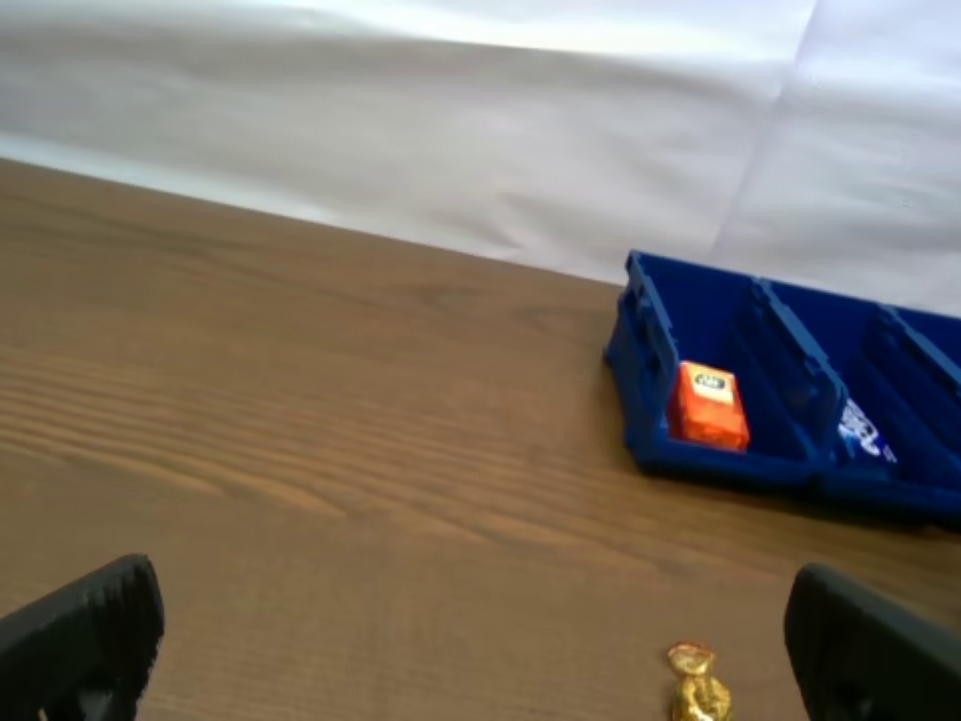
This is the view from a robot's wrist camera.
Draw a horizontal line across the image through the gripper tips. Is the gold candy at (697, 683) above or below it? Below
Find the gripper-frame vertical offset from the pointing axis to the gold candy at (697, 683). 16.4 cm down
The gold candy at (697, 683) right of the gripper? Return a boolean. True
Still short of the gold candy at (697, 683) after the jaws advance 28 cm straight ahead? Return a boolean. False
